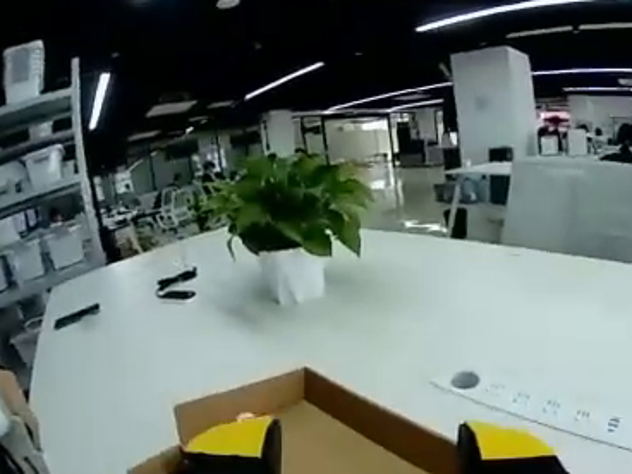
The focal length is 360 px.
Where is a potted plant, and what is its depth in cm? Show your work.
Pixel: (296, 203)
Edge pixels: (254, 253), (347, 167)
Apparent size = sqrt((347 - 254)^2 + (253 - 167)^2) = 127 px
True size ≈ 26.2 cm
Distance = focal length * true size / apparent size = 360 * 26.2 / 127 = 74.3 cm
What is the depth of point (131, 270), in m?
1.277
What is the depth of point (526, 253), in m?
0.899
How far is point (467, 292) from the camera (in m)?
0.724
